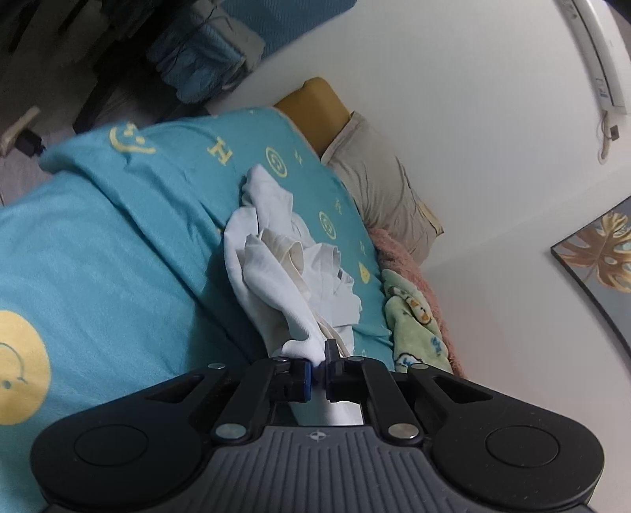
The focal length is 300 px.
Question: Estimate the camera's range to the point at 269,369. I need it in centimetres. A rough figure will do.
Answer: 10 cm

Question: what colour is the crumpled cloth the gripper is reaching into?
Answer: white

Question: Tell me the distance from the viewpoint to the grey pillow near 379,186. I need it in centimetres. A rough figure will do.
Answer: 105 cm

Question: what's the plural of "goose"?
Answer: geese

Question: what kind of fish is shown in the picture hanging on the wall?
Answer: it's not a fish, it shows a golden leaf

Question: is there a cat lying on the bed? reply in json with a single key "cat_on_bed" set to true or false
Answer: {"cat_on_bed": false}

Question: For this image, determine the depth of the green fleece blanket near 414,328. I need it in centimetres. A rough figure will do.
Answer: 79 cm

Question: Of the two, the teal bed cover near 99,245 and the point at 502,376, which one is farther back?
Answer: the point at 502,376

